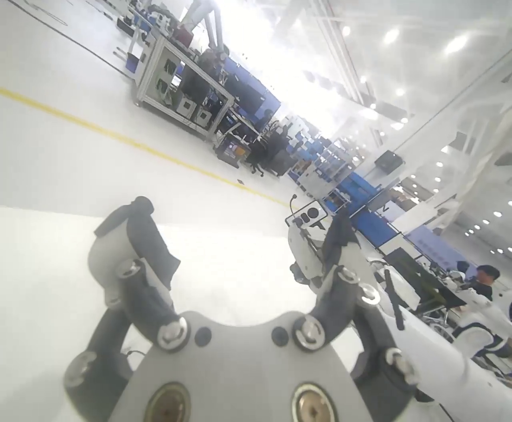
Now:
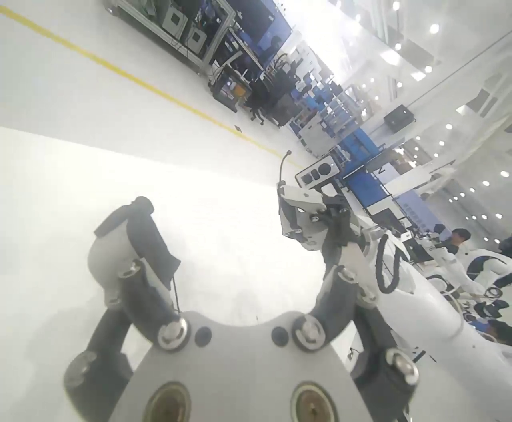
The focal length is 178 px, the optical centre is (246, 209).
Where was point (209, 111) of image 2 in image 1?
[214, 169]
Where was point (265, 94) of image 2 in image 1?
[262, 152]
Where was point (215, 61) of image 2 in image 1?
[218, 131]
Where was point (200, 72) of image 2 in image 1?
[206, 139]
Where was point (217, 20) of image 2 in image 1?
[220, 102]
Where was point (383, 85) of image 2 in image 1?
[368, 135]
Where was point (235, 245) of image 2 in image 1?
[236, 303]
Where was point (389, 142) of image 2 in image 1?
[385, 183]
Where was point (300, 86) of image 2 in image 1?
[293, 143]
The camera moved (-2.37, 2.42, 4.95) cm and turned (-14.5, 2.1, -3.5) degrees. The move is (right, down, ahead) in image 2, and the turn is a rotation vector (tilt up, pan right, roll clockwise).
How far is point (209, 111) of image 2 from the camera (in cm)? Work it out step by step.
Same point in image 1: (214, 169)
Lens distortion: small
Corrected for the turn = (214, 169) rotated by (14.5, -2.1, 3.5) degrees = (208, 115)
Shift in y = 115 - 111 = 4 px, too small to triangulate
Depth ~ 230.2 cm
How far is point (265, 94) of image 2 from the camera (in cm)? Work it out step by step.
Same point in image 1: (262, 152)
Lens distortion: small
Corrected for the turn = (262, 152) rotated by (14.5, -2.1, 3.5) degrees = (262, 98)
Shift in y = 98 - 94 = 4 px, too small to triangulate
Depth ~ 349.2 cm
